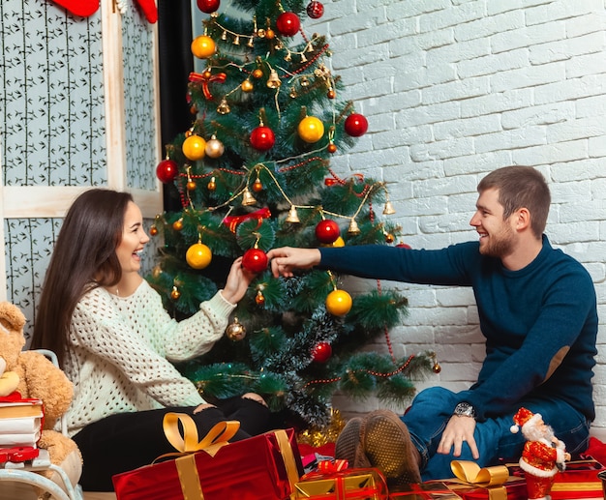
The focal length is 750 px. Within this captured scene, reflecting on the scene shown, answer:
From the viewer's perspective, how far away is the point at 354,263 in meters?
2.61

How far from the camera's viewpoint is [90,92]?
3.16 meters

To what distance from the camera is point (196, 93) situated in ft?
9.22

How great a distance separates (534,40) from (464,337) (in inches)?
48.6

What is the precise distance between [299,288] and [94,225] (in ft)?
2.49

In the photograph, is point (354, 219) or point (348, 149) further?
point (348, 149)

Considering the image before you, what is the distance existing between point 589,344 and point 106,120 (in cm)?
212

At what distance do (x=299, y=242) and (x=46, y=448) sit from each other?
4.00 feet

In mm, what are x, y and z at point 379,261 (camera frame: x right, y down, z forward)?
(269, 41, 2631)

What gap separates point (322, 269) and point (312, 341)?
292mm

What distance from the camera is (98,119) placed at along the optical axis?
10.5 ft

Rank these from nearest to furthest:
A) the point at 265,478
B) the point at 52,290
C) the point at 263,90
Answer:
1. the point at 265,478
2. the point at 52,290
3. the point at 263,90

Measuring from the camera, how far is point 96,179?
3.19m

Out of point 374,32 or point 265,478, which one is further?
point 374,32

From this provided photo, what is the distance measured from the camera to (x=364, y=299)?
2.81m

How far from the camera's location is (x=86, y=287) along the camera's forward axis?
232 centimetres

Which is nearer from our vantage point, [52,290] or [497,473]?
[497,473]

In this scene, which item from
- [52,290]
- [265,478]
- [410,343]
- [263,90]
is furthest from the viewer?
[410,343]

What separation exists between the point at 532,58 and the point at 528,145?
1.11 feet

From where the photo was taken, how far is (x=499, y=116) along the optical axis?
3.05 metres

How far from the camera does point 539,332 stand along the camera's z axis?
218cm

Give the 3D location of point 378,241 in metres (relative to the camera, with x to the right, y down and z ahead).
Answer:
(0.28, -0.03, 2.79)

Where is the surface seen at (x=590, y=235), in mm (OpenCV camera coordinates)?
(1091, -55, 2852)
